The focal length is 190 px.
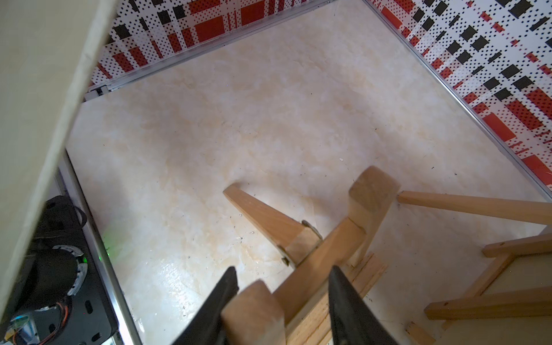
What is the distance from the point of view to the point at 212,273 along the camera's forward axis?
0.929 ft

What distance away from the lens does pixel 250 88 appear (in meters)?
0.386

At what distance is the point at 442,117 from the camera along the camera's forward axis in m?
0.419

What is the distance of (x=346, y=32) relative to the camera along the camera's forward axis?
462 millimetres

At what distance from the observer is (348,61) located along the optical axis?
435 millimetres

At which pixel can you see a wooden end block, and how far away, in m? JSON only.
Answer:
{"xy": [254, 310], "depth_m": 0.066}

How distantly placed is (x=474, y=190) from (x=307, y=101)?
0.363 meters

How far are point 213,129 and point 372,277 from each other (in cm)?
33.0

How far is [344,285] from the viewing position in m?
0.080

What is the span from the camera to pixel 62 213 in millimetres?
277

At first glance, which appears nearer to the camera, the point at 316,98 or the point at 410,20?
the point at 316,98

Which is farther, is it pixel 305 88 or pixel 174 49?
pixel 174 49

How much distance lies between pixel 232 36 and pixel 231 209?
408mm

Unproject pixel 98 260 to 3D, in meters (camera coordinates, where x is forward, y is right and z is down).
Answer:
(0.270, -0.252, 0.119)

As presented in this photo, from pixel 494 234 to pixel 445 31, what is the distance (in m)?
0.417

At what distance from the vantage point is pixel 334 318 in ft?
0.279

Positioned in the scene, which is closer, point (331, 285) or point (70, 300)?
point (331, 285)

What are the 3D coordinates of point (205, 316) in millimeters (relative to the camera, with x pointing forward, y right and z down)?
(65, -24, 46)
